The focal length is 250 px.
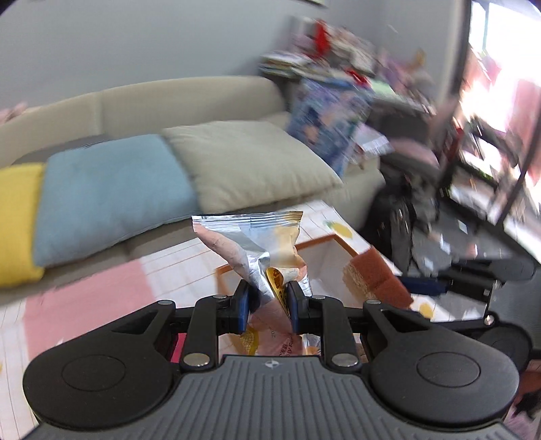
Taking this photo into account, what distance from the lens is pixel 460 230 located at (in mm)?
1508

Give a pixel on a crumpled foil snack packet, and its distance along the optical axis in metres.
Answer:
(250,244), 0.133 metres

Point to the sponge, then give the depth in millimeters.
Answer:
(372, 274), 189 millimeters

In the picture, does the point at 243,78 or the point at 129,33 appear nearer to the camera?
the point at 129,33

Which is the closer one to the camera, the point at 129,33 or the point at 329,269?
the point at 329,269

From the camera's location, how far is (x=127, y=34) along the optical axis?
797 mm

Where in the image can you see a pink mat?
(84, 305)

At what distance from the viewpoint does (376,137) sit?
38.51 inches

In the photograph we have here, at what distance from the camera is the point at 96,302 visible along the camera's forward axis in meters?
0.358

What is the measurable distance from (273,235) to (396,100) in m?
1.394

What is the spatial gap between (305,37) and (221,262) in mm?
1549

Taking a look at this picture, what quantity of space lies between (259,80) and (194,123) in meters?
0.472

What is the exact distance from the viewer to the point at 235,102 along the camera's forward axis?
1.180 metres

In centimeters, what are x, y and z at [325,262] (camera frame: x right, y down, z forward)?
(9.9, 6.6, 45.0)

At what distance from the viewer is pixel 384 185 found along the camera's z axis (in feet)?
3.251

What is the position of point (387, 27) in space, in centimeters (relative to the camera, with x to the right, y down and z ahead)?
(102.7, -175.1, 152.0)

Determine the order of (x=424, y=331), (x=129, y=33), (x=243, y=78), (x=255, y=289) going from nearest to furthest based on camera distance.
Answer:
(x=424, y=331) → (x=255, y=289) → (x=129, y=33) → (x=243, y=78)

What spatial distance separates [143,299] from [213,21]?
54.60 inches

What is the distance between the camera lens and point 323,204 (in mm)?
719

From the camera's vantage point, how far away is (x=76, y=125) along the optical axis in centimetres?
75.7
